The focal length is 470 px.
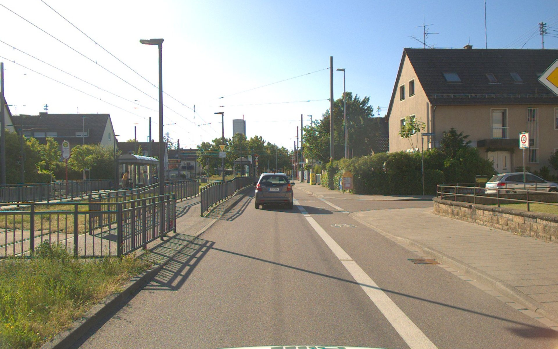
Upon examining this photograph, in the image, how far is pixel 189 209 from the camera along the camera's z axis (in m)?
18.4

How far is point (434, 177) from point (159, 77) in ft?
72.6

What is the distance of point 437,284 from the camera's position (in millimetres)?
6753

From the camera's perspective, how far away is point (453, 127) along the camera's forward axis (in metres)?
32.1

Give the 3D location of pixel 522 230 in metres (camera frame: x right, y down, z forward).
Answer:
(5.44, 1.28, 10.69)

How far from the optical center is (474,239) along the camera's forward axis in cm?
1000

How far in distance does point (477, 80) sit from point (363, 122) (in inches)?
537

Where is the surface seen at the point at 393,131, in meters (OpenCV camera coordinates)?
(9.48, -3.31, 40.37)

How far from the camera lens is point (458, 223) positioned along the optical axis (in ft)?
42.5

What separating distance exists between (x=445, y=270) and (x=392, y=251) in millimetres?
1831

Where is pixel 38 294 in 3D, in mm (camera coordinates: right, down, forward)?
(-2671, 1281, 5122)

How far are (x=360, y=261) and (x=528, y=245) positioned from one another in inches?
134

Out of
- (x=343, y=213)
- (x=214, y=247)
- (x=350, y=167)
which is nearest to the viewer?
(x=214, y=247)

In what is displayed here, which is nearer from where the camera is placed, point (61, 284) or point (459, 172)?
point (61, 284)

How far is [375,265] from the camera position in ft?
26.3

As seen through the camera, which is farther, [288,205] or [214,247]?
[288,205]

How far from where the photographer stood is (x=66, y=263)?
6037 mm

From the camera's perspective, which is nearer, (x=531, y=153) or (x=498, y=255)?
(x=498, y=255)

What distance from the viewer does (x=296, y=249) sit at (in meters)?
9.78

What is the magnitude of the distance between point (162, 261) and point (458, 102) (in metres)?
28.8

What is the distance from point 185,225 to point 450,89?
25630 mm

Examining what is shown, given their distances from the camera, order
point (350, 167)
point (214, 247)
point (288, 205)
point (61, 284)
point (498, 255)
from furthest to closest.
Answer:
point (350, 167) → point (288, 205) → point (214, 247) → point (498, 255) → point (61, 284)

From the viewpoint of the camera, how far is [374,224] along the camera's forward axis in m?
14.4
